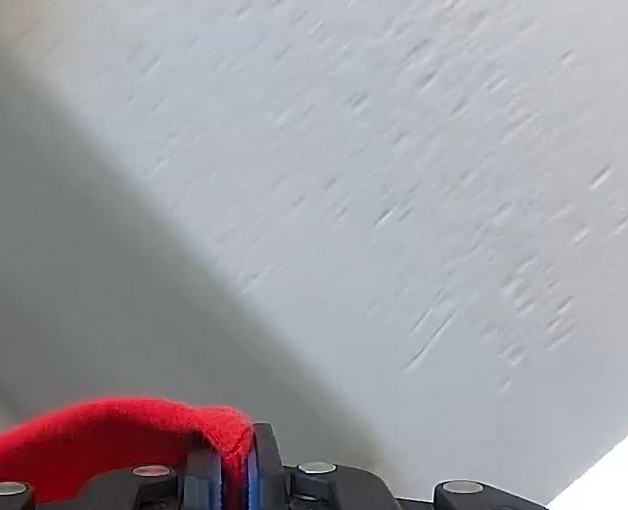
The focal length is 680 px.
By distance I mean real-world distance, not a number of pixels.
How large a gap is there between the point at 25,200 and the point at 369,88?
1.443ft

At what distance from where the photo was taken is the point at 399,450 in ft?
3.139

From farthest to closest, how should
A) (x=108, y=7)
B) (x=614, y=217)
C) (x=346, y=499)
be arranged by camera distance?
(x=614, y=217)
(x=108, y=7)
(x=346, y=499)

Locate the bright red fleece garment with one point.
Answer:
(111, 440)

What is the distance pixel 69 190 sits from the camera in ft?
2.357

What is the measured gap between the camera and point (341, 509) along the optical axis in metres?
0.092

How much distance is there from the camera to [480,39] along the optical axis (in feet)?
2.702

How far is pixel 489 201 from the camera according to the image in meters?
0.877

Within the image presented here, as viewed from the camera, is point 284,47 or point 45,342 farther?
point 284,47

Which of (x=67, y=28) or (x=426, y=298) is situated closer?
(x=67, y=28)

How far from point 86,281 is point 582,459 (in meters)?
0.807

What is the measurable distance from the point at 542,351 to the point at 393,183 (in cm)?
33.7

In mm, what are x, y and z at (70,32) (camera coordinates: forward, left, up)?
(778, 303, 286)

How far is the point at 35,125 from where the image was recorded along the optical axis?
713 millimetres

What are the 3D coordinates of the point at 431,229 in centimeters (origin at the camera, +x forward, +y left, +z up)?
(88.0, -15.7, 3.4)

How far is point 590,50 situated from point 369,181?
365 millimetres

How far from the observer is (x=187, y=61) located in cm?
80.2

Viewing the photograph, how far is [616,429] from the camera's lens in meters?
0.985
